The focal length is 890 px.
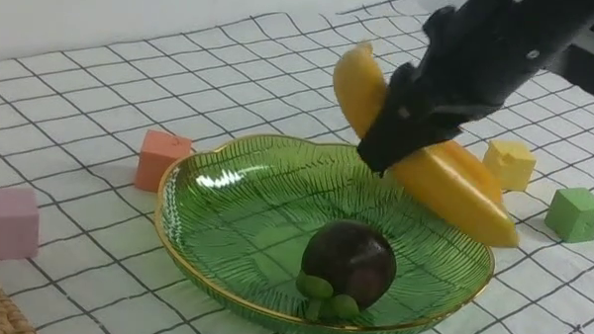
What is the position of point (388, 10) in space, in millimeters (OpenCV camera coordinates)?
(127, -215, 1246)

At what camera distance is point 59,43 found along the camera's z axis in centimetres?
92.4

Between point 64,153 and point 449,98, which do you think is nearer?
point 449,98

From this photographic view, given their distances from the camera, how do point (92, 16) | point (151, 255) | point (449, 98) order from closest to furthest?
point (449, 98), point (151, 255), point (92, 16)

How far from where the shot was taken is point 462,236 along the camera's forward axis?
66.6 cm

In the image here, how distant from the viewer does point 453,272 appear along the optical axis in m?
0.654

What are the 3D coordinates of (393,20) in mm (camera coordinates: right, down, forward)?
(132, -201, 1236)

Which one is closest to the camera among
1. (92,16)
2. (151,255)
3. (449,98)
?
(449,98)

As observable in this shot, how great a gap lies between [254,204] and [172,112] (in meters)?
0.207

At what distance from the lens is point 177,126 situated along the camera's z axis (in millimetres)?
870

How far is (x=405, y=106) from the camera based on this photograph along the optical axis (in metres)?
0.552

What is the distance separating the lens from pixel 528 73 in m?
0.527

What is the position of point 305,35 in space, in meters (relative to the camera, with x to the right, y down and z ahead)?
(0.011, -0.169, 1.164)

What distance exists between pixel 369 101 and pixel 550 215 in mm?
300

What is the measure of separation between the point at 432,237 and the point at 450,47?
0.665ft

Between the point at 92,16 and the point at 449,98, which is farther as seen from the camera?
the point at 92,16

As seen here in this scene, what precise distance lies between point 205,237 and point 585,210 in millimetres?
340

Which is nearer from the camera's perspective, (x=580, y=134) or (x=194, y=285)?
(x=194, y=285)

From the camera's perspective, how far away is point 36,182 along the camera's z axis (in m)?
0.742

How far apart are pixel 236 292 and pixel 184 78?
39.2 centimetres

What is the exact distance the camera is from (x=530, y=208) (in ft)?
2.794

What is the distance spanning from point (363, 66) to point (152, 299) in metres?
0.219

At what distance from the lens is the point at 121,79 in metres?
0.945
